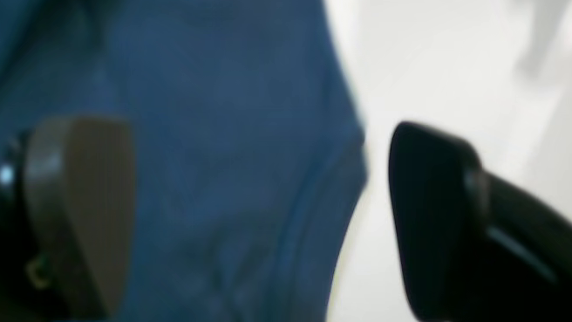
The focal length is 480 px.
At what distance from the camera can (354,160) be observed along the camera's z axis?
22.3 centimetres

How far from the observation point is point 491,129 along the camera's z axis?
25.1 centimetres

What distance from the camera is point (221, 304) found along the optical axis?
0.644ft

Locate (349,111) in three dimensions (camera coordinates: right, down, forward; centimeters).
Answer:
(2.9, -2.3, 22.5)

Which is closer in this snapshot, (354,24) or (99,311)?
(99,311)

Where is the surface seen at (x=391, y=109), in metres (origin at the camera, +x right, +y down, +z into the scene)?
(0.049, -0.024, 0.232)

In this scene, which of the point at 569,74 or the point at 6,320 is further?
the point at 569,74

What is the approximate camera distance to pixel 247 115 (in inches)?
8.18

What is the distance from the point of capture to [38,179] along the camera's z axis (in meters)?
0.071

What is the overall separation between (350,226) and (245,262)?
0.171 ft

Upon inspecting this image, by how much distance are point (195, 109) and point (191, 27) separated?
0.114ft

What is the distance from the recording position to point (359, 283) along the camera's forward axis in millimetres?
219

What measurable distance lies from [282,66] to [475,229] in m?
0.153

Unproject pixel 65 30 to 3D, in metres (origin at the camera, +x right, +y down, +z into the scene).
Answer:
(-0.087, -0.051, 0.186)

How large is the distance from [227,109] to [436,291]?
0.454 ft

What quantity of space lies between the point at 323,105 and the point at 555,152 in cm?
13.6

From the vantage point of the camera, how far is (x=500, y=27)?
259mm

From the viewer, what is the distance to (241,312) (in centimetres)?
19.9

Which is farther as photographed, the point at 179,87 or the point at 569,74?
the point at 569,74

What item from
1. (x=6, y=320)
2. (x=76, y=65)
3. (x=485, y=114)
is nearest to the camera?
(x=6, y=320)

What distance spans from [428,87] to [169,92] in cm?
12.6

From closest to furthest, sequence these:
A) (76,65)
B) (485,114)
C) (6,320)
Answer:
(6,320) → (76,65) → (485,114)

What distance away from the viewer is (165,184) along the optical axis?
0.194 m
